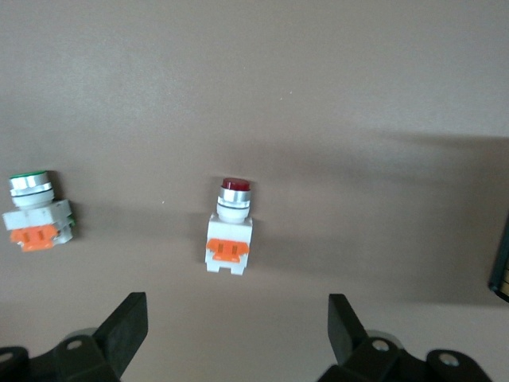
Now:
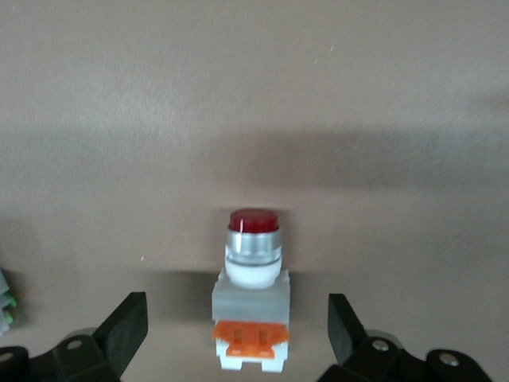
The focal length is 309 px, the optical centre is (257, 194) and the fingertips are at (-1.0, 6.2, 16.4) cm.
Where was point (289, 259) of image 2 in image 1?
[253, 211]
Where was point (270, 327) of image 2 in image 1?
[239, 244]
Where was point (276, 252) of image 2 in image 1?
[247, 203]
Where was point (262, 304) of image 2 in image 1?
[236, 231]
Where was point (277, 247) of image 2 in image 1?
[248, 200]
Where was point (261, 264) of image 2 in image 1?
[237, 208]
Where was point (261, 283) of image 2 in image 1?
[236, 219]
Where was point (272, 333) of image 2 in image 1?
[239, 247]
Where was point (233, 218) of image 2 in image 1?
[225, 181]
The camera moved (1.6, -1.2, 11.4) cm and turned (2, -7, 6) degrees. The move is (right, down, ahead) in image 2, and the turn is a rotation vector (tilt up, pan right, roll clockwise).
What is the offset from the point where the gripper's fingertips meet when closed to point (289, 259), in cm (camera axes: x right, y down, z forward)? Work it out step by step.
Match in image 1: (253, 211)
Lens distortion: small
Without the rotation = (253, 211) rotated by (-2, 7, -6) degrees = (293, 220)
Parallax in y = 220 - 259 = -39 px
Pixels from centre = 220 - 194 = 26 px
Depth = (focal length * move down - pixels from centre * move ahead) / parallax = (309 * (-1.2) - 26 * 11.4) / (-39) = (-370.8 - 296.4) / (-39) = -667.2 / (-39) = 17.1 cm
Right of the camera = (x - centre x) * depth / focal length = (289 - 257) * 17.1 / 309 = 1.8 cm
Down from the camera = (y - centre y) * depth / focal length = (259 - 194) * 17.1 / 309 = 3.6 cm
From the fingertips = (right, down, depth) - fingertips = (1.8, 3.6, 17.1) - (-1.0, 6.2, 16.4) = (2.8, -2.6, 0.7) cm
Would closing now pinch that exact spot? no
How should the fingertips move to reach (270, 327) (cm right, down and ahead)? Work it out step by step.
Match in image 1: (239, 244)
Lens distortion: small
Without the rotation = (239, 244) rotated by (-2, 7, -6) degrees = (283, 255)
Parallax in y = 255 - 327 = -72 px
Pixels from centre = 255 - 194 = 61 px
Depth = (focal length * move down - pixels from centre * move ahead) / parallax = (309 * (-1.2) - 61 * 11.4) / (-72) = (-370.8 - 695.4) / (-72) = -1066.2 / (-72) = 14.8 cm
Right of the camera = (x - centre x) * depth / focal length = (270 - 257) * 14.8 / 309 = 0.6 cm
Down from the camera = (y - centre y) * depth / focal length = (327 - 194) * 14.8 / 309 = 6.4 cm
From the fingertips = (right, down, depth) - fingertips = (0.6, 6.4, 14.8) - (-1.0, 6.2, 16.4) = (1.6, 0.2, -1.6) cm
Would closing now pinch that exact spot? yes
